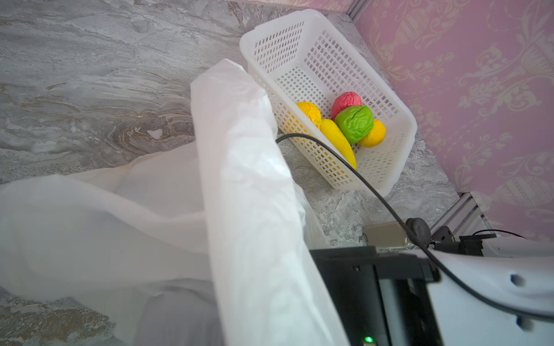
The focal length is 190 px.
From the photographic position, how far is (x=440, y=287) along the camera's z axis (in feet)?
0.351

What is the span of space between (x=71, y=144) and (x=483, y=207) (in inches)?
39.76

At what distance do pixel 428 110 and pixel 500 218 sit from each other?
0.371 m

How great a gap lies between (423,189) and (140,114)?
2.269 ft

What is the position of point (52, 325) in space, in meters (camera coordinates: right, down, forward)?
(-0.240, 0.157, 0.209)

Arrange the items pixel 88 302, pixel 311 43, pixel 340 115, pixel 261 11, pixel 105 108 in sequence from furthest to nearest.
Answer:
pixel 261 11 > pixel 311 43 > pixel 340 115 > pixel 105 108 > pixel 88 302

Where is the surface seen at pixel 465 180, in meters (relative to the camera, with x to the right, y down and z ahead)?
(0.617, 0.034, 0.628)

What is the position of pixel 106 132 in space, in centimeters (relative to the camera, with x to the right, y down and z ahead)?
(-25.4, -5.2, 29.2)

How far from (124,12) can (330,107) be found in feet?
1.542

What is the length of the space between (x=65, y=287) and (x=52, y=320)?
0.030m

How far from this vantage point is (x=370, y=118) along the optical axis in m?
0.403

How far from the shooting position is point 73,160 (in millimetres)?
265

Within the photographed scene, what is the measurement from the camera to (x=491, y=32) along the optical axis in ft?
1.654

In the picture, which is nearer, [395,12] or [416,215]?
[416,215]

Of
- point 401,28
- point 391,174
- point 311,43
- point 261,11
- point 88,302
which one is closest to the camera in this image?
point 88,302

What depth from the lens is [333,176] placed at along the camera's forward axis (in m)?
0.384

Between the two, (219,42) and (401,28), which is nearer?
(219,42)

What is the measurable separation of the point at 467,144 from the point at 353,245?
20.99 inches

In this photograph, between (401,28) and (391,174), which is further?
(401,28)

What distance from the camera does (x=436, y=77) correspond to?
0.619 metres

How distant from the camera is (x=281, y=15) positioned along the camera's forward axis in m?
0.564

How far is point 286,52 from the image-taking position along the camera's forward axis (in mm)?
453

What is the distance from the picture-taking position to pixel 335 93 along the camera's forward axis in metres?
0.496
